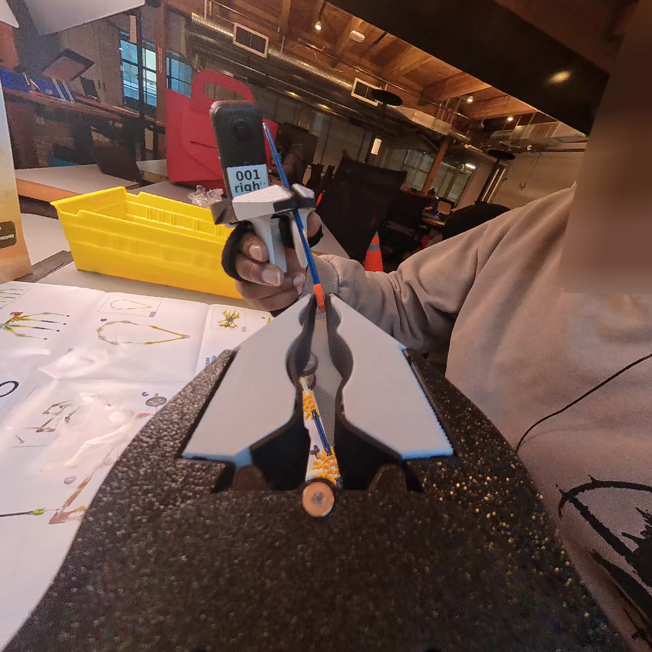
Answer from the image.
Given the spot at (468, 89) and the spot at (148, 335), return the one closer to the camera. Tell me briefly.
The spot at (148, 335) is the nearer one.
What is the Euclidean distance between the spot at (262, 320) and the spot at (97, 343)? No need to be exact. Tell me briefly.
I get 9in.
Pick the farther one: the spot at (285, 22) or the spot at (262, 320). Tell me briefly.
The spot at (285, 22) lies farther out.
What is the distance between the camera and the spot at (242, 362)? No need to be exact. Tell me briefly.
Estimated at 4in.
Give the depth of the spot at (4, 588) relative to the camera. No need to be exact. Tell me briefly.
Close to 6in.
need distance the spot at (242, 362) to the spot at (4, 588)
No need to be exact. Tell me briefly.
It's about 9in.
What depth does the camera see the spot at (97, 343) at? No need to be exact. Tell me briefly.
The depth is 13in.
